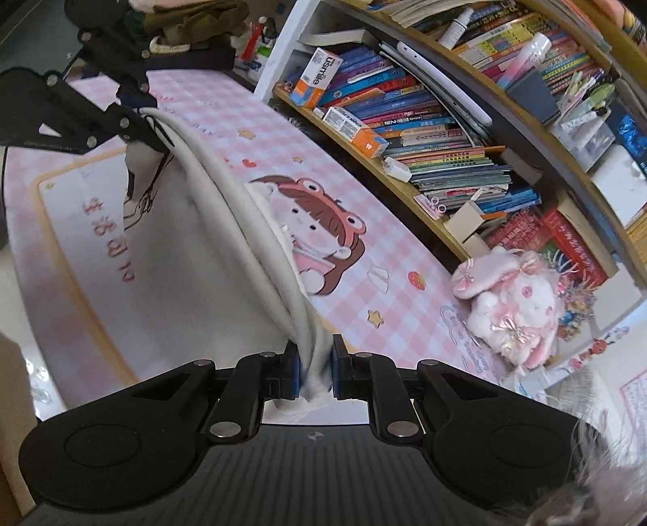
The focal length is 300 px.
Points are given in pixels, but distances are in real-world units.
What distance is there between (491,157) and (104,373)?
71.0 cm

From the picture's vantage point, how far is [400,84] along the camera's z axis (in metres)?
0.544

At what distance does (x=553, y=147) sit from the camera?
0.352 meters

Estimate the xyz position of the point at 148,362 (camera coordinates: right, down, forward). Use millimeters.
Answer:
(-140, 80, 222)

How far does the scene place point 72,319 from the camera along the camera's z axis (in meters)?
0.207

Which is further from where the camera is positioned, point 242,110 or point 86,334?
point 242,110

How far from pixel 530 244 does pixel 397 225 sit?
29.0cm

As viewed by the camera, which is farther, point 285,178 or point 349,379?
point 285,178

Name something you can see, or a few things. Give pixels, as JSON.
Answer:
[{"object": "shirt", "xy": [243, 219]}]

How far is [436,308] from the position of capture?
458mm

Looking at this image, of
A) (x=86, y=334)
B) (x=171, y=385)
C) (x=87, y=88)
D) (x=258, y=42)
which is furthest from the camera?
(x=258, y=42)

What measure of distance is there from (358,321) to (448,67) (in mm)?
499

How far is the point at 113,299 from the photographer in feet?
0.786

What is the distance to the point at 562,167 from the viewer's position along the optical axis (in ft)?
1.392

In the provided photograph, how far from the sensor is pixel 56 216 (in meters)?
0.249

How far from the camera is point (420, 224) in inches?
24.20

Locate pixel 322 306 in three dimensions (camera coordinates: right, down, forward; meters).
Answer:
(0.012, 0.044, 0.353)

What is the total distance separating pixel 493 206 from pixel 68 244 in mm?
702
